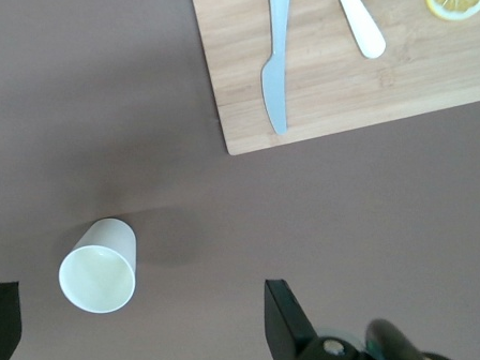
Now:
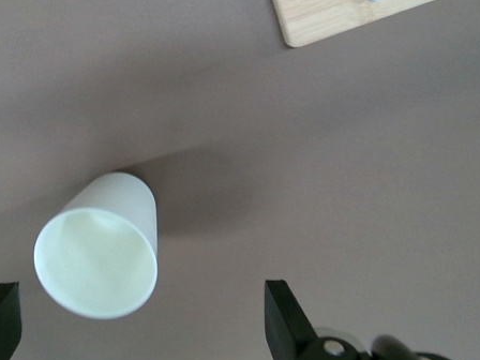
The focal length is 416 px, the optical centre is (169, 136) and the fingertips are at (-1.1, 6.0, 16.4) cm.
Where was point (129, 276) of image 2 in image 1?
[116, 287]
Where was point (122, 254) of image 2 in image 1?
[112, 273]
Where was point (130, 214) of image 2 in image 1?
[119, 249]
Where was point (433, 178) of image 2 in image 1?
[315, 240]
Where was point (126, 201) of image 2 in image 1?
[118, 240]
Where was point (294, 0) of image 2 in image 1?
[232, 128]
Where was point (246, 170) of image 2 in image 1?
[198, 225]
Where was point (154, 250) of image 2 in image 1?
[134, 271]
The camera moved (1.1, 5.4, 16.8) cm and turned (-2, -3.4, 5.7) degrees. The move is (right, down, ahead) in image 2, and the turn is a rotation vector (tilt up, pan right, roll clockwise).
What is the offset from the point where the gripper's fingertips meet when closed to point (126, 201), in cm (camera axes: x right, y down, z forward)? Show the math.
In image 1: (118, 240)
Lens distortion: small
Without the rotation = (118, 240) rotated by (2, 3.4, -5.7) degrees = (153, 228)
Parallax in x = 153 - 126 = 27 px
Pixels from centre = 153 - 169 = -16 px
Depth = (focal length · move right - pixels from centre · move ahead) / parallax = (416 · 1.1 - (-16) · 16.8) / 27 = (457.6 - (-268.8)) / 27 = 726.4 / 27 = 26.9 cm
Right of the camera = (x - centre x) · depth / focal length = (126 - 169) · 26.9 / 416 = -2.8 cm
Down from the camera = (y - centre y) · depth / focal length = (201 - 136) · 26.9 / 416 = 4.2 cm
From the fingertips = (right, down, depth) - fingertips = (-2.8, 4.2, 26.9) - (-1.1, 6.0, 16.4) = (-1.7, -1.8, 10.5) cm
Would closing now pinch that exact spot? no
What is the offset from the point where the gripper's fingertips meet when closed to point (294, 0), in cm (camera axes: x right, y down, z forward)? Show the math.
In image 1: (232, 128)
Lens distortion: small
Without the rotation = (232, 128) rotated by (2, 3.4, -5.7) degrees = (256, 106)
Parallax in y = 106 - 0 = 106 px
Pixels from centre = 106 - 136 = -30 px
Depth = (focal length · move down - pixels from centre · move ahead) / parallax = (416 · 5.4 - (-30) · 16.8) / 106 = (2246.4 - (-504)) / 106 = 2750.4 / 106 = 25.9 cm
Right of the camera = (x - centre x) · depth / focal length = (294 - 169) · 25.9 / 416 = 7.8 cm
Down from the camera = (y - centre y) · depth / focal length = (0 - 136) · 25.9 / 416 = -8.5 cm
From the fingertips = (right, down, depth) - fingertips = (7.8, -8.5, 25.9) - (-1.1, 6.0, 16.4) = (8.9, -14.5, 9.5) cm
Would closing now pinch that exact spot? no
